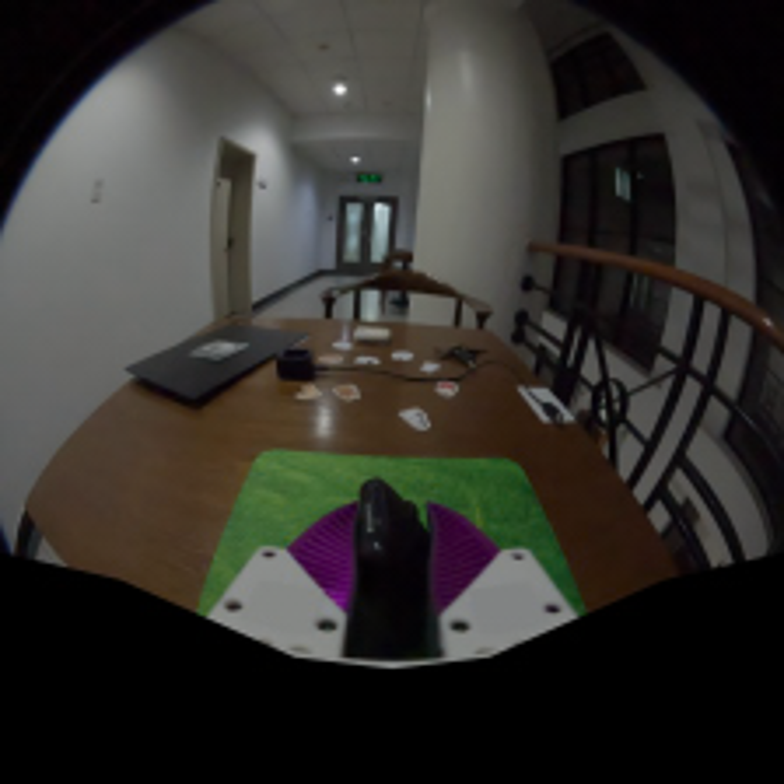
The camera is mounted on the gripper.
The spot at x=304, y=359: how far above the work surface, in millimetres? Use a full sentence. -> Measured up from the work surface, the spot at x=304, y=359 is at 29 mm.
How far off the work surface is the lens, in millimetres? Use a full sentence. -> The camera is 189 mm above the work surface.
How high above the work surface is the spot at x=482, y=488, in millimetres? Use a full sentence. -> The spot at x=482, y=488 is 0 mm above the work surface.
